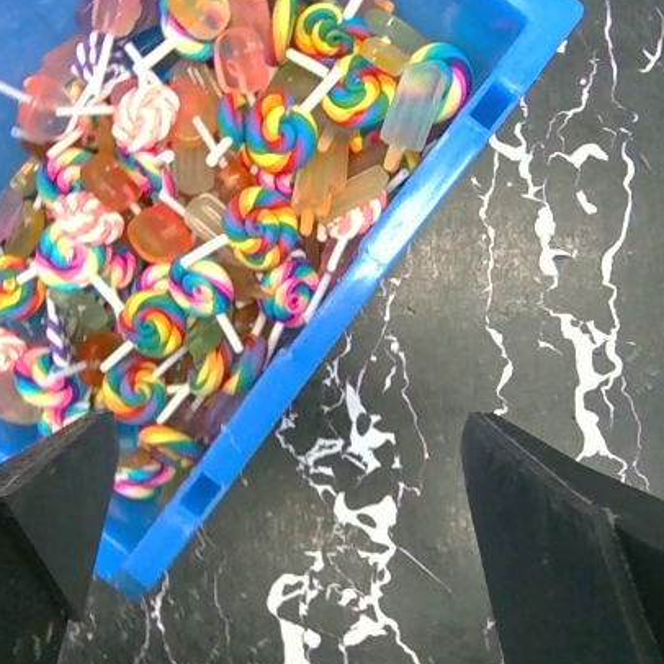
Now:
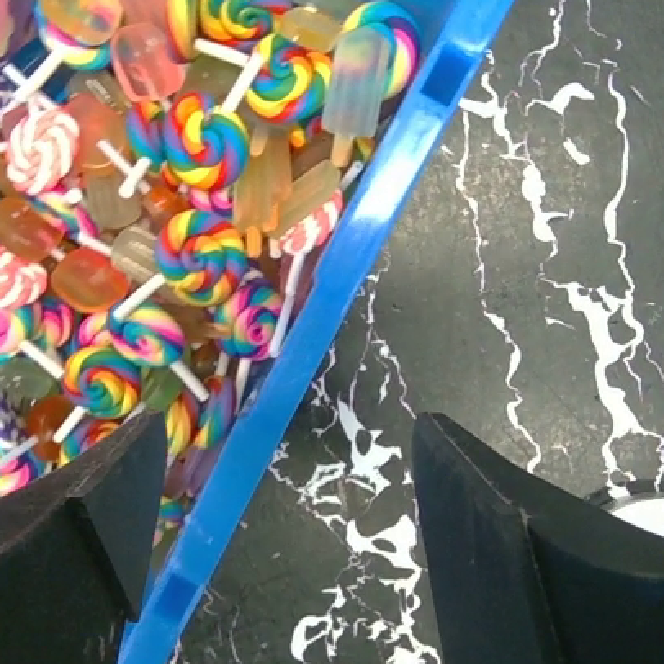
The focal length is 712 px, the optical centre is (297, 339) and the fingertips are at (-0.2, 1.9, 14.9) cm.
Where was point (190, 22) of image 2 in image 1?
[288, 33]
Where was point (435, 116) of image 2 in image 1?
[477, 137]
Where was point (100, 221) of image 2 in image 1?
[179, 185]
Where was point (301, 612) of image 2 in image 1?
[282, 569]
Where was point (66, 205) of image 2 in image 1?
[157, 164]
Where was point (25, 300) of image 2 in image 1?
[104, 240]
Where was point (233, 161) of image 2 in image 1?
[302, 152]
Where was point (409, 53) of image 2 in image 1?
[461, 88]
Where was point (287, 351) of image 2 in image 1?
[313, 325]
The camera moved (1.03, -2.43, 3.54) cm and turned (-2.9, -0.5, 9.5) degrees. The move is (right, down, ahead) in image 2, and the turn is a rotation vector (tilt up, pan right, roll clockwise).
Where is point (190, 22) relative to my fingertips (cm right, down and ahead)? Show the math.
Match in image 1: (288, 33)
Lens distortion: small
Without the rotation = (288, 33) rotated by (2.9, 0.5, -9.5) degrees = (239, -5)
Parallax in x = 239 − 190 = 49 px
Pixels from centre = 239 − 297 = -58 px
Depth = (focal length × move right − pixels from centre × move ahead) / parallax = (712 × 1.03 − (-58) × 3.54) / 49 = (733.36 − (-205.32)) / 49 = 938.68 / 49 = 19.2 cm
Right of the camera = (x − centre x) × depth / focal length = (190 − 297) × 19.2 / 712 = -2.9 cm
Down from the camera = (y − centre y) × depth / focal length = (22 − 339) × 19.2 / 712 = -8.5 cm
Offset = (right, down, depth) − fingertips = (-2.9, -8.5, 19.2) − (-0.2, 1.9, 14.9) = (-2.7, -10.4, 4.3) cm
Is that point where the fingertips would close? no
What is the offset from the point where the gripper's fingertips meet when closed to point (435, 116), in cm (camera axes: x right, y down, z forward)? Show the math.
Match in image 1: (477, 137)
Lens distortion: small
Without the rotation = (477, 137) rotated by (2.9, 0.5, -9.5) degrees = (447, 69)
Parallax in y = 69 − 116 = -47 px
Pixels from centre = 69 − 339 = -270 px
Depth = (focal length × move down − pixels from centre × move ahead) / parallax = (712 × (-2.43) − (-270) × 3.54) / (-47) = (-1730.16 − (-955.8)) / (-47) = -774.36 / (-47) = 16.5 cm
Right of the camera = (x − centre x) × depth / focal length = (435 − 297) × 16.5 / 712 = 3.2 cm
Down from the camera = (y − centre y) × depth / focal length = (116 − 339) × 16.5 / 712 = -5.2 cm
Offset = (right, down, depth) − fingertips = (3.2, -5.2, 16.5) − (-0.2, 1.9, 14.9) = (3.4, -7.1, 1.6) cm
Is that point where the fingertips would close? no
